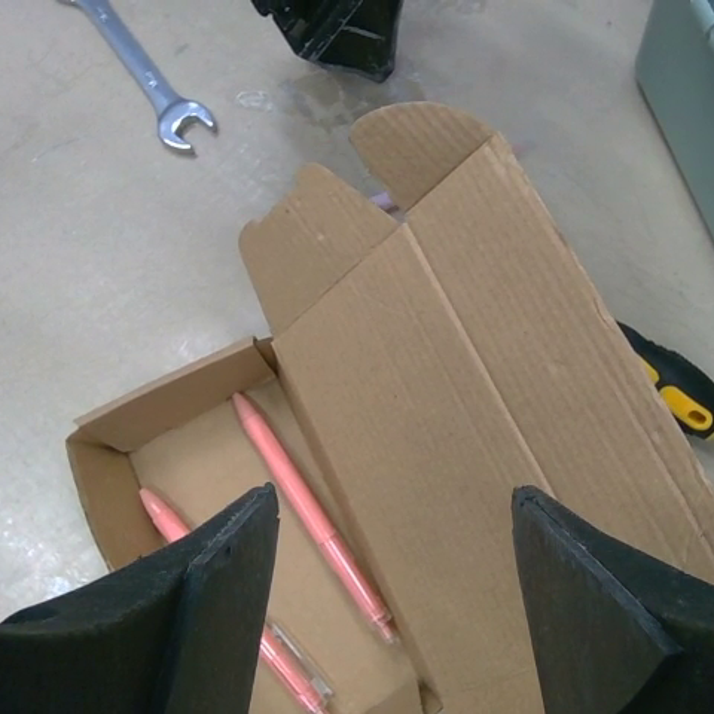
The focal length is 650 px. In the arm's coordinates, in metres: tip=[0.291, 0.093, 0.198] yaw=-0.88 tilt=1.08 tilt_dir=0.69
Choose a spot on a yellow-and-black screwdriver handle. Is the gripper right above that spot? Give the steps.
Yellow-and-black screwdriver handle: pixel (692, 394)
Spot straight below the gripper: (400, 507)
Gap right in the picture ≈ 0.143 m
Gap up in the picture ≈ 0.055 m
Picture right, in the arm's axes = (cos(yaw), sin(yaw)) = (cos(-0.88), sin(-0.88)) = (0.637, -0.771)
Picture up, in the arm's axes = (-sin(yaw), cos(yaw)) = (0.771, 0.637)
Move = gap right × picture right + gap up × picture up = 0.143 × (0.637, -0.771) + 0.055 × (0.771, 0.637) = (0.133, -0.075) m
Target = tip + move = (0.291, 0.093) + (0.133, -0.075) = (0.424, 0.018) m
Length of the move = √(0.133² + (-0.075)²) = 0.153 m
Lined up (within 0.02 m)? 0.153 ≥ 0.02, so no
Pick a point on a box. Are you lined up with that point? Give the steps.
Box: pixel (446, 383)
Spot straight below the gripper: (400, 507)
Gap right in the picture ≈ 0.018 m
Gap up in the picture ≈ 0.044 m
Picture right, in the arm's axes = (cos(yaw), sin(yaw)) = (cos(-0.88), sin(-0.88)) = (0.637, -0.771)
Picture up, in the arm's axes = (-sin(yaw), cos(yaw)) = (0.771, 0.637)
Move = gap right × picture right + gap up × picture up = 0.018 × (0.637, -0.771) + 0.044 × (0.771, 0.637) = (0.045, 0.014) m
Target = tip + move = (0.291, 0.093) + (0.045, 0.014) = (0.336, 0.107) m
Length of the move = √(0.045² + 0.014²) = 0.047 m
Lined up (within 0.02 m)? 0.047 ≥ 0.02, so no
